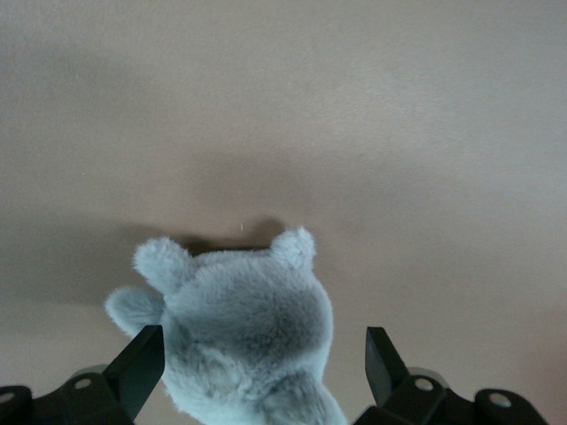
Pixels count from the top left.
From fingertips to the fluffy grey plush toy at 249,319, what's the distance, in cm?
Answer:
Estimated at 2.5 centimetres.
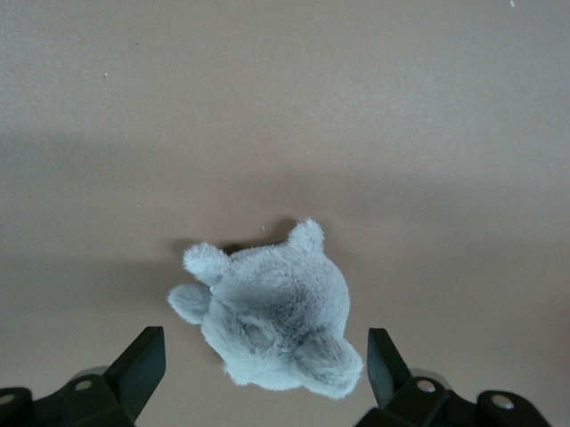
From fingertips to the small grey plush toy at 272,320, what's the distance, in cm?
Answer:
Estimated at 2.0 centimetres.
